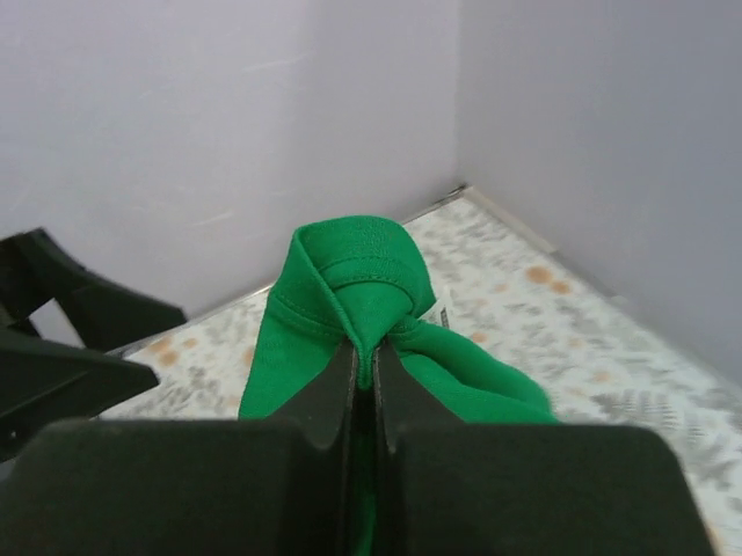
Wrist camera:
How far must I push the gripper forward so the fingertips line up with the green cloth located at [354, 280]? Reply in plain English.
Around 0.7 centimeters forward.
